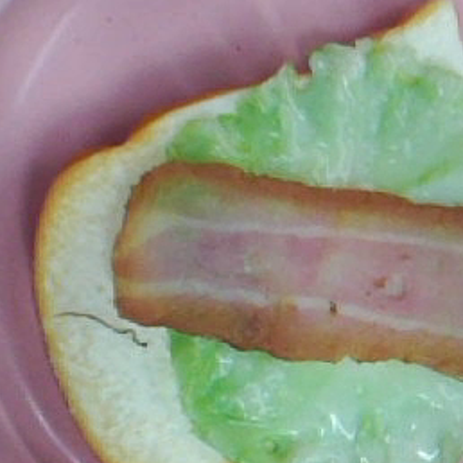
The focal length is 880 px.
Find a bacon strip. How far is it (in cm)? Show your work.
Location: (293, 271)
Endpoints: (342, 355), (368, 190)
Size in the image = sqrt((368 - 342)**2 + (355 - 190)**2) = 167 px
True size ~ 4.3 cm
Distance from the camera = focal length * true size / size in the image = 880 * 4.3 / 167 = 22.7 cm
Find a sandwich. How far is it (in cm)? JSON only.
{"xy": [218, 372], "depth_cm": 22.8}
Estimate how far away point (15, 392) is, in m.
0.230
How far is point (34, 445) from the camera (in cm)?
22.9
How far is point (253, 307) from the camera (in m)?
0.223
